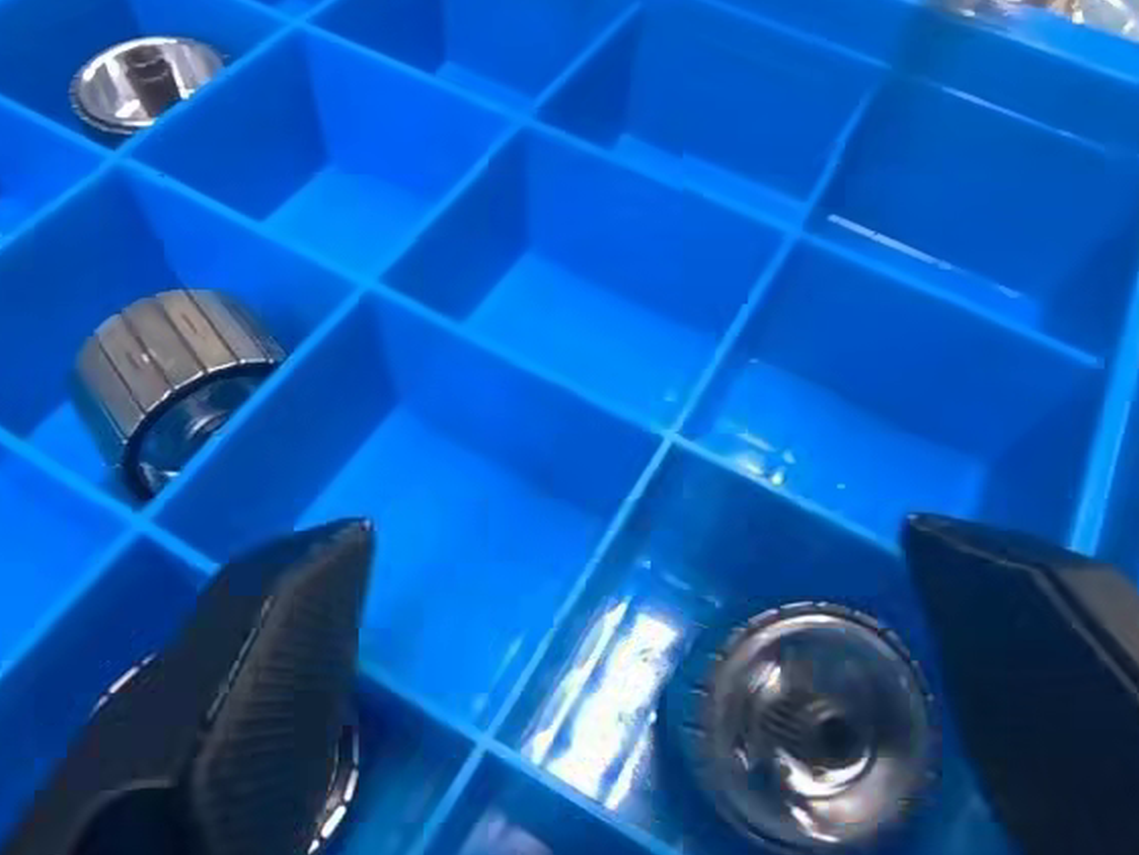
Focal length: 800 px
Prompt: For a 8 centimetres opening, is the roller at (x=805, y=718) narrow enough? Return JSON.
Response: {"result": true}

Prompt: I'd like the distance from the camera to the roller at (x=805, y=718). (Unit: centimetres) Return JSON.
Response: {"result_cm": 10.4}

